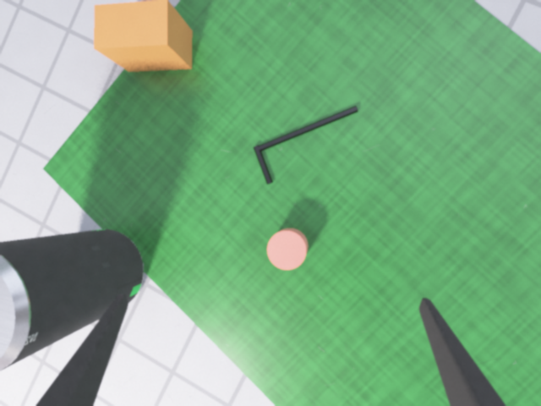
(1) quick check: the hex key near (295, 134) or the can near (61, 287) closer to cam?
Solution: The can
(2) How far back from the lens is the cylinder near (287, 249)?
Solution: About 0.254 meters
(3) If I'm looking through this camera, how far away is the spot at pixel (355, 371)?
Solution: About 0.271 meters
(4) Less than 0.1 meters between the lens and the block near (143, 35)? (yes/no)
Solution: No
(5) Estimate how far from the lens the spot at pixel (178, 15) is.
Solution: About 0.263 meters
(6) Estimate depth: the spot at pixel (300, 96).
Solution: About 0.276 meters
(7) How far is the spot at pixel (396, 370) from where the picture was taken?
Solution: About 0.267 meters
